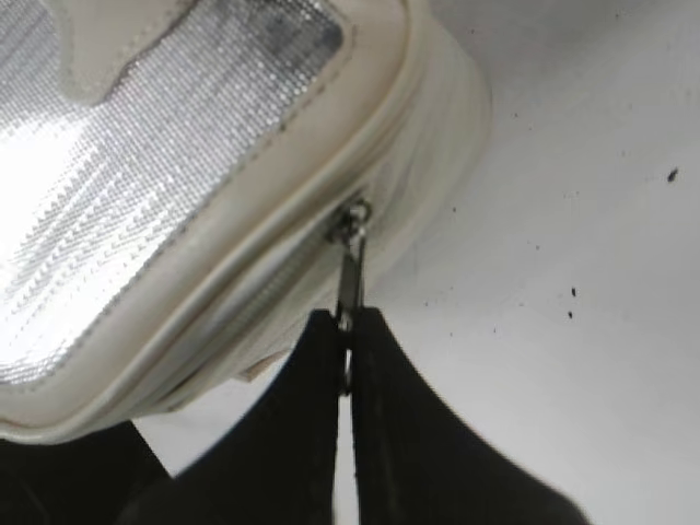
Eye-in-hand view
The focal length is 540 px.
Based on this photo, what's the distance between the surface at (487, 232) and the surface at (284, 488) in inches?
6
Estimate how far from the lens the surface at (683, 205) is. Give it in inches.
7
By what amount is the surface at (590, 304) deeper than the surface at (242, 466) in inches?
5
please estimate depth for the surface at (487, 232)
Give it in inches.
8
What's the distance from my viewpoint to the surface at (684, 126) in inches?
7
